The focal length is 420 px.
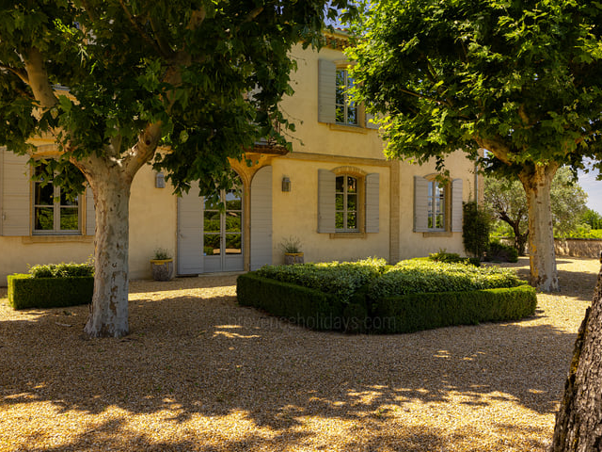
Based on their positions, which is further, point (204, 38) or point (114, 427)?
point (204, 38)

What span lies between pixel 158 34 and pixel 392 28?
16.4ft

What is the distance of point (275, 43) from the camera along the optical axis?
4144mm

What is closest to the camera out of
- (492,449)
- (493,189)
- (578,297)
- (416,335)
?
(492,449)

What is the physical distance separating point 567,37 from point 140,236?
930 cm

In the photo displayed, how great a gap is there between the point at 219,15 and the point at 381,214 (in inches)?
369

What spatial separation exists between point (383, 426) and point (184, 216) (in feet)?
27.9

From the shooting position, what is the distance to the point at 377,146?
12984 millimetres

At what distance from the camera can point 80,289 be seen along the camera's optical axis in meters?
7.16

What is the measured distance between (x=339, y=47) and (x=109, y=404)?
11.7 meters

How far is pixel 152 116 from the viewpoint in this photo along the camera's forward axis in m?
3.88

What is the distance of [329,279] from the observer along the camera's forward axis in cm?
597

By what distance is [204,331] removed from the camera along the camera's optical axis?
18.1 ft

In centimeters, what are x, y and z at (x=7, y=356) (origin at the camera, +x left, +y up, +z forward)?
(304, -135, 446)

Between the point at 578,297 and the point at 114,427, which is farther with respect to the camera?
the point at 578,297

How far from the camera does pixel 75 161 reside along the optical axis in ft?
16.7

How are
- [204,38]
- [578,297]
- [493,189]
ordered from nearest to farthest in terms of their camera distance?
[204,38]
[578,297]
[493,189]

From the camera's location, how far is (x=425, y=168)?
13.8 meters

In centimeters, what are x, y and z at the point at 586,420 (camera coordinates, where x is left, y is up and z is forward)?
(-117, -80, 170)

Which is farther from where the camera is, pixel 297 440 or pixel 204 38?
pixel 204 38

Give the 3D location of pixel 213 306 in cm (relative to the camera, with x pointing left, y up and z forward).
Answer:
(148, -135, 716)

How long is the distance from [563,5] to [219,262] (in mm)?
8918

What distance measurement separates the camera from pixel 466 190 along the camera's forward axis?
14796 mm
